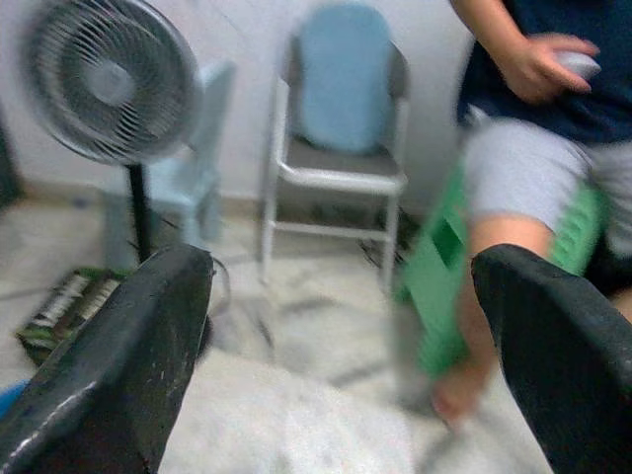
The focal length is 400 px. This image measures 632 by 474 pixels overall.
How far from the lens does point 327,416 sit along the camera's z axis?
0.910 m

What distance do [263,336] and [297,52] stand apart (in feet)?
2.751

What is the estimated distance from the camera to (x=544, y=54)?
68.4 centimetres

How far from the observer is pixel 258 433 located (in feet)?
2.821

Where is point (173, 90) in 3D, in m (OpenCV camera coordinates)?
(-0.234, -0.230, 0.646)

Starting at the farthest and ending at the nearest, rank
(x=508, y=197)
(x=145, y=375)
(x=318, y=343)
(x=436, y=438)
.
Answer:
(x=318, y=343) > (x=436, y=438) > (x=508, y=197) > (x=145, y=375)

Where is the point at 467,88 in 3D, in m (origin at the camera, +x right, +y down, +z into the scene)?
(0.323, -0.312, 0.865)

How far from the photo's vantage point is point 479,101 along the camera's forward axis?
0.825m

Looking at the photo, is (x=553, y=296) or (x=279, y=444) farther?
(x=279, y=444)

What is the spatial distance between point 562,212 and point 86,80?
2.645 ft

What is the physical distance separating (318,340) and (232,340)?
22.7cm

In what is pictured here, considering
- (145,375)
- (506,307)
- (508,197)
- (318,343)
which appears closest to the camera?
(145,375)

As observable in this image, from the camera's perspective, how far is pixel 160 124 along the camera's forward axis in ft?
2.159

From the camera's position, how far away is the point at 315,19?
1163 millimetres

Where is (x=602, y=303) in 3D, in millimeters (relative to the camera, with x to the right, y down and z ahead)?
(49, 12, 69)

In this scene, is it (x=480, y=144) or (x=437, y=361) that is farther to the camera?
(x=437, y=361)

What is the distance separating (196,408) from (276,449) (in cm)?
20.0

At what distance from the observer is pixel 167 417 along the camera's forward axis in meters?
0.076

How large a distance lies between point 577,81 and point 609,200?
29.2 centimetres

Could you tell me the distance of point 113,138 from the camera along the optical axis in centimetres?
64.7

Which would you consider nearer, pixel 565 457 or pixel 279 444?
pixel 565 457

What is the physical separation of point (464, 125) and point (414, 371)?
2.039ft

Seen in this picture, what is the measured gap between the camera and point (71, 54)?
1.949ft
